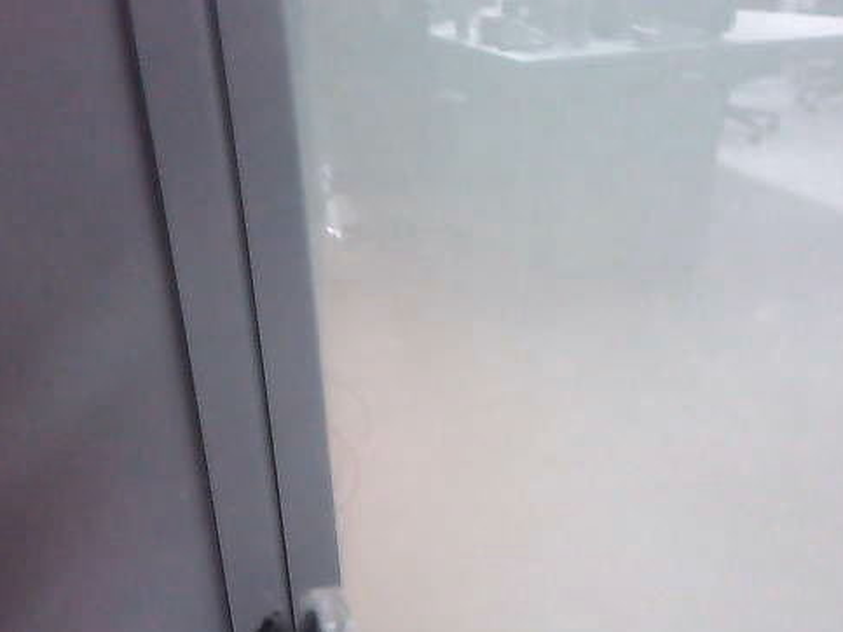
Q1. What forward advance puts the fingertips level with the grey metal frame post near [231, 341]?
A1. 21.5 cm or so.

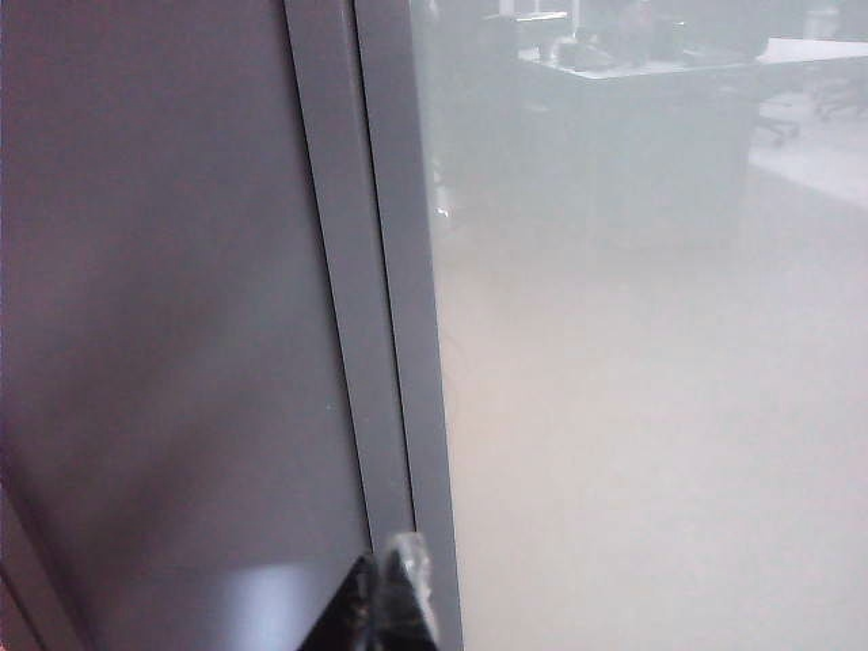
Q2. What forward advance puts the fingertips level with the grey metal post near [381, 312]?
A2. 22.3 cm or so.

